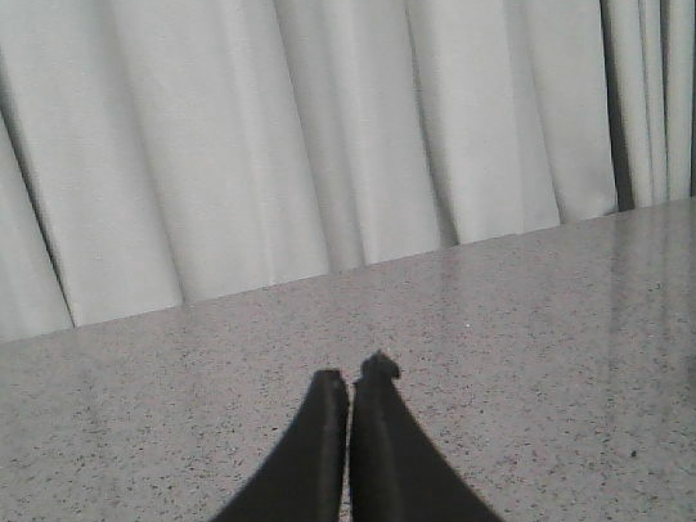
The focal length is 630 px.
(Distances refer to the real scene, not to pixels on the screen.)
Measured point to point, the point at (407,170) and the point at (494,503) are 41.6 cm apart.
Between the point at (494,503) and the point at (553,18), the one that lies farther from the camera is the point at (553,18).
Comparing how far the point at (225,485) and the point at (328,332) are from the camera, the nearer is the point at (225,485).
The direct distance between the point at (58,121) and the point at (328,332) works out to 30.3 cm.
From the viewpoint of this photo, the point at (407,170) is 68.4 cm away.
In camera coordinates, the point at (12,517) has a depth of 37.2 cm.
